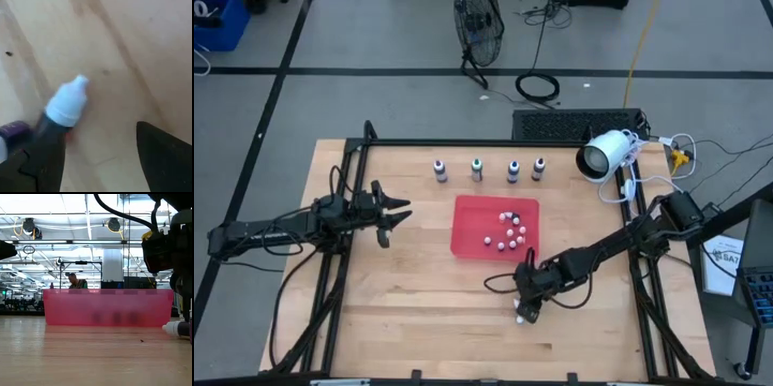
### Estimate how far from the lens the small dropper bottle near 59,111 is.
106mm

### Which sits closer to the camera, the point at 183,185 or the point at 141,18, in this frame?
the point at 183,185

### I'm trying to figure out if the point at 17,96 or the point at 98,19 is closer to the camera. Which?
the point at 98,19

### What distance separates the point at 130,13 from the camera?
102mm

### Looking at this photo, what's the depth of the point at 58,34?
116mm

